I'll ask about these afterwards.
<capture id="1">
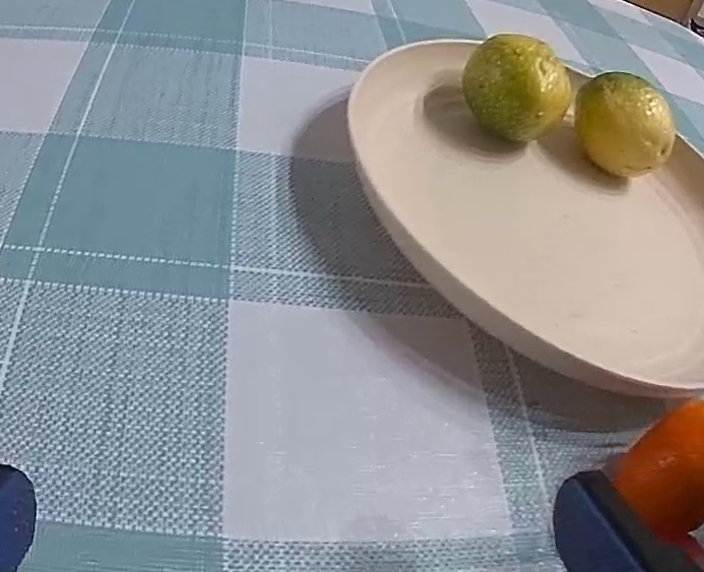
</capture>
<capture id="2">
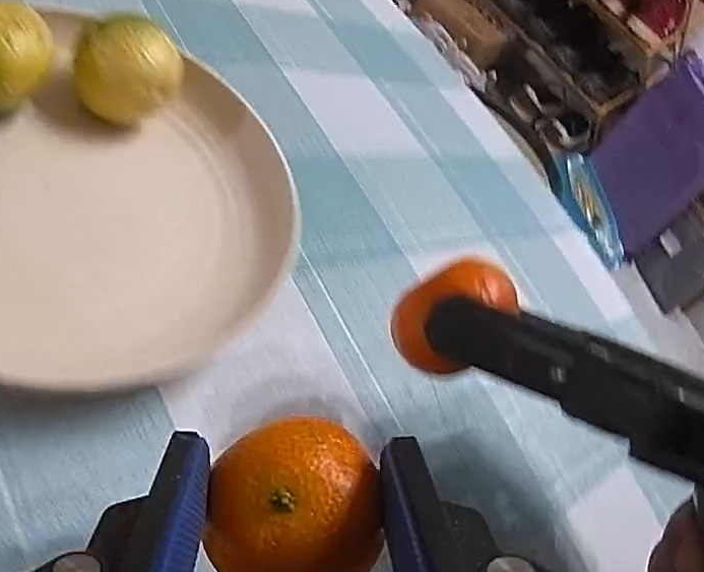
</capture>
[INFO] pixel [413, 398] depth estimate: 29.9 centimeters
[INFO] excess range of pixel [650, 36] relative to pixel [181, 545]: 150.3 centimeters
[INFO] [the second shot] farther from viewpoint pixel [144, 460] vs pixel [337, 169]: pixel [337, 169]
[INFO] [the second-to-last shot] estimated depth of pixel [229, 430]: 17.6 centimeters
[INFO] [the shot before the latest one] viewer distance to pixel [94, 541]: 14.3 centimeters
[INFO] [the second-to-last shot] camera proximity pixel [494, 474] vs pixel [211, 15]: pixel [494, 474]
